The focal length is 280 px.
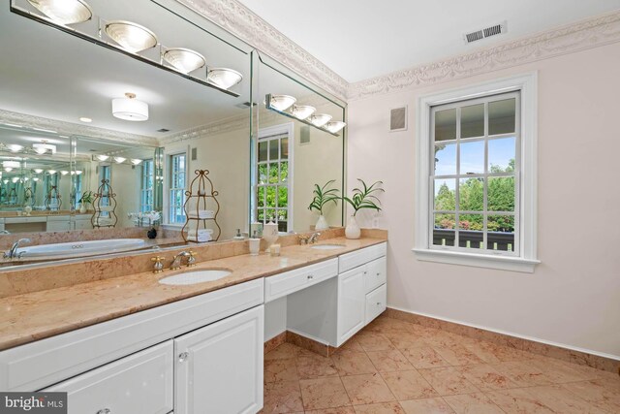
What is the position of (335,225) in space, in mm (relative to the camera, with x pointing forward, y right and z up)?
(3238, 292, -210)

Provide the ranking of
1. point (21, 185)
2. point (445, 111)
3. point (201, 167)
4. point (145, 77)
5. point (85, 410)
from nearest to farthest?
point (85, 410), point (21, 185), point (145, 77), point (201, 167), point (445, 111)

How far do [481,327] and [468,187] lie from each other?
4.23 ft

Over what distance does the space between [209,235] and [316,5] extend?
175cm

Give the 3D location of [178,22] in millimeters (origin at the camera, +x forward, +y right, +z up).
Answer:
(1723, -795, 1115)

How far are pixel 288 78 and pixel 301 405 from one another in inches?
97.6

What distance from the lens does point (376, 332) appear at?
2715mm

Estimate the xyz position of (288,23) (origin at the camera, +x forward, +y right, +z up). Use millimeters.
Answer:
(2174, -167, 1400)

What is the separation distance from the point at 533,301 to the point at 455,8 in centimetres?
235

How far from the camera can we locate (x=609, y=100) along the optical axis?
6.86 feet

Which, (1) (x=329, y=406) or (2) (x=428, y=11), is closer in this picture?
(1) (x=329, y=406)

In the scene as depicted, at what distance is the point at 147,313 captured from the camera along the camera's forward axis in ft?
3.43

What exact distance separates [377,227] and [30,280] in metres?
2.71

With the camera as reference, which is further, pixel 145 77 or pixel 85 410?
pixel 145 77

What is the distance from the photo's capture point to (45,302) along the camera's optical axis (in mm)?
1054

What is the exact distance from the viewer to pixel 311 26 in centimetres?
221

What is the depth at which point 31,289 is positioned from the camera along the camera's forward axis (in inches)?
46.4

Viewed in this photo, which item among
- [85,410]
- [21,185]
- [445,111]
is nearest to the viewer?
[85,410]

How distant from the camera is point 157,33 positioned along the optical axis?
1.62 meters

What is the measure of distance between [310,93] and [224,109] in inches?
42.7

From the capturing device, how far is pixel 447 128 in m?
2.89

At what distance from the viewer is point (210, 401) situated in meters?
1.26

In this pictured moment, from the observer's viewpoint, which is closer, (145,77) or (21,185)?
(21,185)
